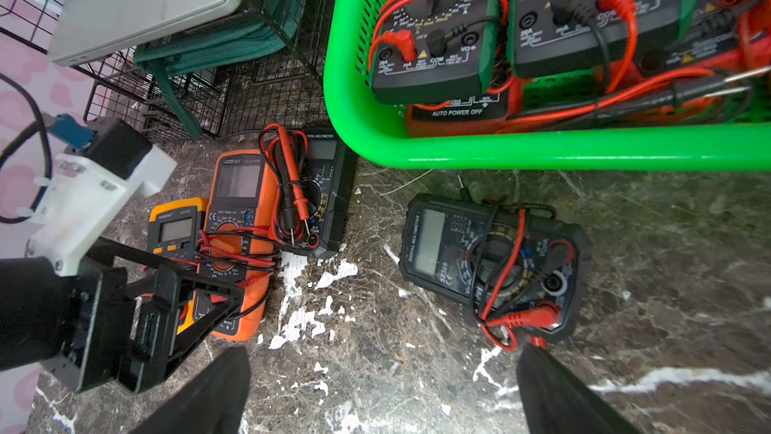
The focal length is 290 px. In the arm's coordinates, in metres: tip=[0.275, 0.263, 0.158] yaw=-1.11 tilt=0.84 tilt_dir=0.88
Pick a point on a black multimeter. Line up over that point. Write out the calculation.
Black multimeter: at (446, 234)
Spot straight below the gripper: (460, 322)
Offset right in the image ≈ 0.002 m
Offset up in the image ≈ 0.057 m
Image right, in the arm's axes = (cos(yaw), sin(yaw)) = (cos(-1.11), sin(-1.11)) = (0.445, -0.896)
Image up, in the arm's axes = (-sin(yaw), cos(yaw)) = (0.896, 0.445)
Move = offset right × image right + offset up × image up = 0.002 × (0.445, -0.896) + 0.057 × (0.896, 0.445) = (0.052, 0.024) m
New position = tip + move = (0.275, 0.263) + (0.052, 0.024) = (0.327, 0.287) m
Distance to move = √(0.052² + 0.024²) = 0.057 m
Already lined up (within 0.02 m)? 0.057 ≥ 0.02, so no
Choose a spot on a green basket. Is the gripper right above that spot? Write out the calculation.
Green basket: at (670, 142)
Spot straight below the gripper: (460, 322)
Offset right in the image ≈ 0.106 m
Offset up in the image ≈ 0.076 m
Image right, in the arm's axes = (cos(yaw), sin(yaw)) = (cos(-1.11), sin(-1.11)) = (0.445, -0.896)
Image up, in the arm's axes = (-sin(yaw), cos(yaw)) = (0.896, 0.445)
Move = offset right × image right + offset up × image up = 0.106 × (0.445, -0.896) + 0.076 × (0.896, 0.445) = (0.115, -0.061) m
New position = tip + move = (0.275, 0.263) + (0.115, -0.061) = (0.390, 0.202) m
Distance to move = √(0.115² + (-0.061)²) = 0.130 m
Lined up (within 0.02 m)? 0.130 ≥ 0.02, so no
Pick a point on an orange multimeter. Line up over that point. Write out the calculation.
Orange multimeter: at (245, 186)
Spot straight below the gripper: (460, 322)
Offset right in the image ≈ -0.194 m
Offset up in the image ≈ 0.114 m
Image right, in the arm's axes = (cos(yaw), sin(yaw)) = (cos(-1.11), sin(-1.11)) = (0.445, -0.896)
Image up, in the arm's axes = (-sin(yaw), cos(yaw)) = (0.896, 0.445)
Move = offset right × image right + offset up × image up = -0.194 × (0.445, -0.896) + 0.114 × (0.896, 0.445) = (0.016, 0.225) m
New position = tip + move = (0.275, 0.263) + (0.016, 0.225) = (0.291, 0.488) m
Distance to move = √(0.016² + 0.225²) = 0.226 m
Already lined up (within 0.02 m)? 0.226 ≥ 0.02, so no
